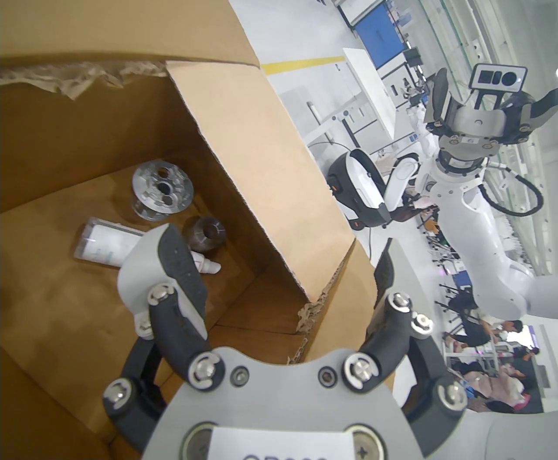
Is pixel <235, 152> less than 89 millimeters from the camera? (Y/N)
N

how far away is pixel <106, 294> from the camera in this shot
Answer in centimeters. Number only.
19.6

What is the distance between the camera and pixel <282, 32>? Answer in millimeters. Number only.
2223

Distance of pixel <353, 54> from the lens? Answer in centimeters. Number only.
122.3

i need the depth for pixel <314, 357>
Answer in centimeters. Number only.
15.5

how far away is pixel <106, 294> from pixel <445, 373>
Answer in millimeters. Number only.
264

